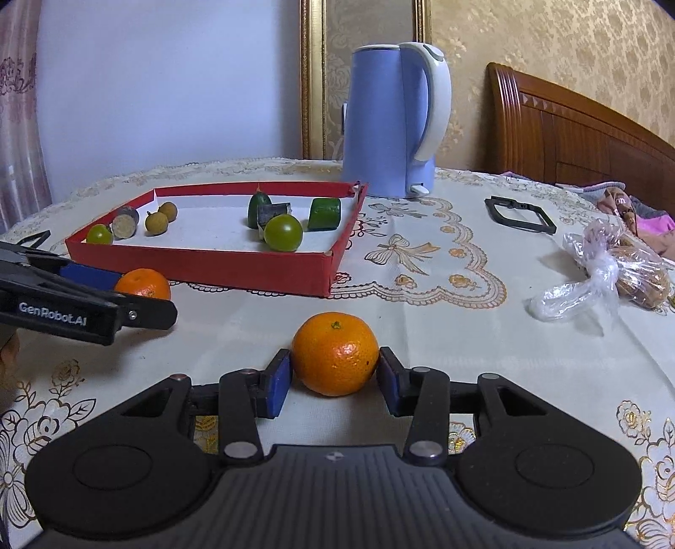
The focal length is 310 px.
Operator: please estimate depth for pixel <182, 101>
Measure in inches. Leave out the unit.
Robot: 35.3
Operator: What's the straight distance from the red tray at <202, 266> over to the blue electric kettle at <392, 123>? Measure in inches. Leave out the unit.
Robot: 12.6
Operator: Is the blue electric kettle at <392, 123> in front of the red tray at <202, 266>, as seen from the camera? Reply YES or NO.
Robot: NO
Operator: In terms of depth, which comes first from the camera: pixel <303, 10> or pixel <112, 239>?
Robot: pixel <112, 239>
